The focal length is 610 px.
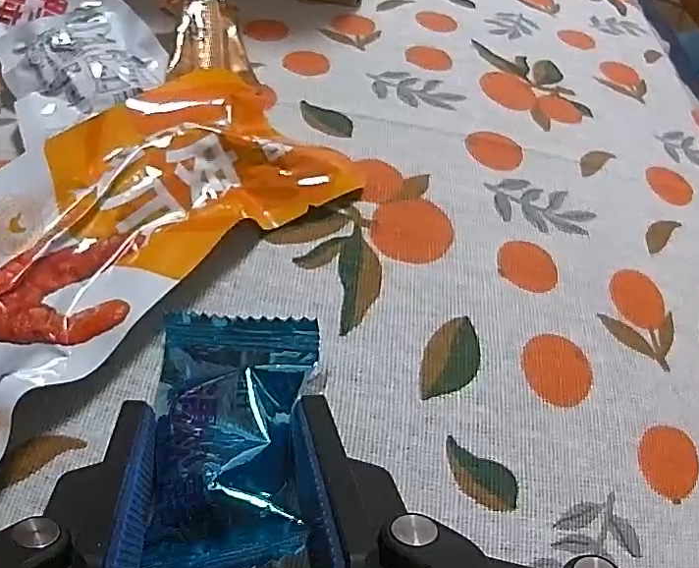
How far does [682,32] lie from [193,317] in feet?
6.560

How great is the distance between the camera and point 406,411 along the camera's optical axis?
0.138m

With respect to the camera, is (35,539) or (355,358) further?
(355,358)

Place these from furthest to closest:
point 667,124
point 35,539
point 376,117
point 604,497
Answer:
point 667,124 > point 376,117 > point 604,497 > point 35,539

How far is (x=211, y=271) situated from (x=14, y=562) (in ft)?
0.332

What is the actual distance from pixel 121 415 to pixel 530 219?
0.135m

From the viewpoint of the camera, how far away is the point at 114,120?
16.2cm

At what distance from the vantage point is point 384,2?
0.273 meters

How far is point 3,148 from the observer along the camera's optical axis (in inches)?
6.99

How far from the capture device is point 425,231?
17.5cm

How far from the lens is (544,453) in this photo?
0.442 ft

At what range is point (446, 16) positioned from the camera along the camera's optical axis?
270 millimetres

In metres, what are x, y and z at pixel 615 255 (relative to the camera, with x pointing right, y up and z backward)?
(0.085, 0.008, -0.179)

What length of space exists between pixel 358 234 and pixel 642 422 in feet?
0.309

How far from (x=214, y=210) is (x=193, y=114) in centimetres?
3.8

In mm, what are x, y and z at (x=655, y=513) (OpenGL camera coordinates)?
(77, -55, -127)

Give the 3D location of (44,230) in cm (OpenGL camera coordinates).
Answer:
(-7.6, 1.3, -13.7)

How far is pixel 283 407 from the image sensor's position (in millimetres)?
119

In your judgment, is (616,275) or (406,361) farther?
(616,275)

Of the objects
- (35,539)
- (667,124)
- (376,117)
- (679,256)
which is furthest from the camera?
(667,124)

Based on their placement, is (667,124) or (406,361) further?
(667,124)

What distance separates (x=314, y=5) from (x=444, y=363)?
192mm

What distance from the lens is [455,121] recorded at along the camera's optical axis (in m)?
0.212
